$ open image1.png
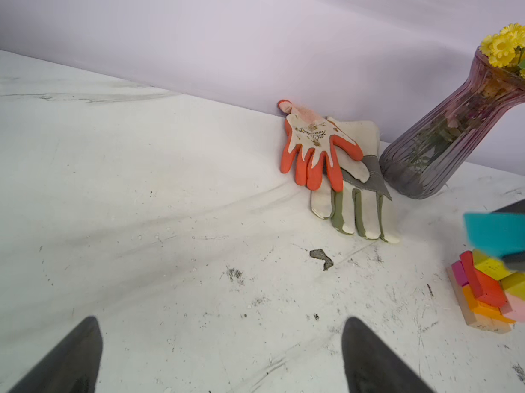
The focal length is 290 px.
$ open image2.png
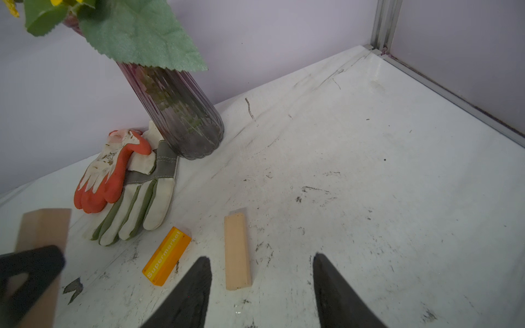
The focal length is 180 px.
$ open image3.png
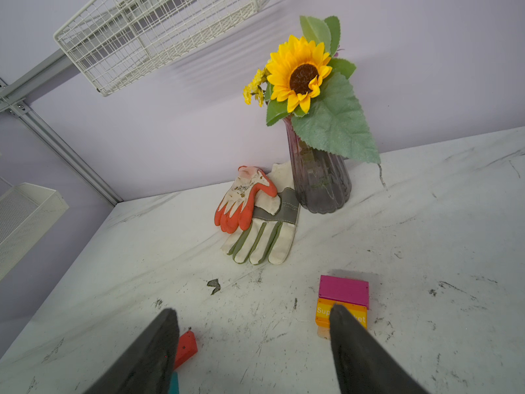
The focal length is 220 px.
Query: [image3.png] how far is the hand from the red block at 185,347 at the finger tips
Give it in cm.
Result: 31.1 cm
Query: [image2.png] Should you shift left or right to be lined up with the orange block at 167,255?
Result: left
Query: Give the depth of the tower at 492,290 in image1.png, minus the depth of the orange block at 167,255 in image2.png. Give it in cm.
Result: 12.1 cm
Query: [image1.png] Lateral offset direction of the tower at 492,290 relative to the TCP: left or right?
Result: right
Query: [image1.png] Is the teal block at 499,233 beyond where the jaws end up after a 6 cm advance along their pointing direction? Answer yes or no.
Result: yes
